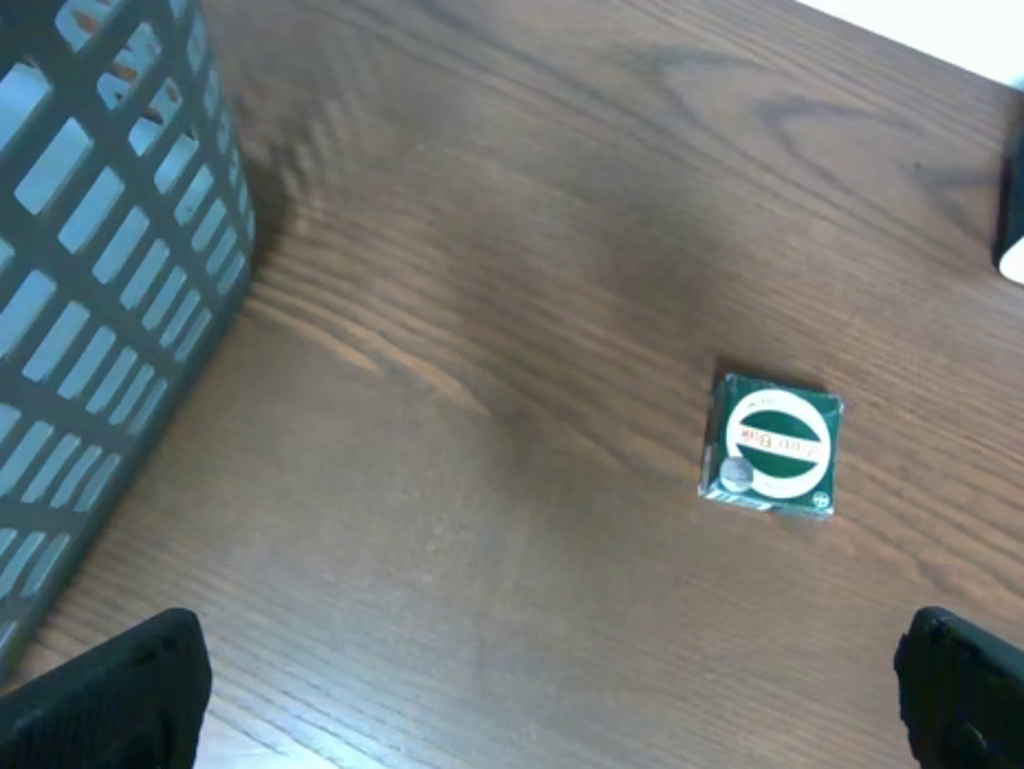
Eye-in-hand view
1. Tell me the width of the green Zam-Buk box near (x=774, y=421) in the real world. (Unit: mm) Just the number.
65
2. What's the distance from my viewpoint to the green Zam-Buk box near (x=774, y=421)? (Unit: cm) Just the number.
36.7
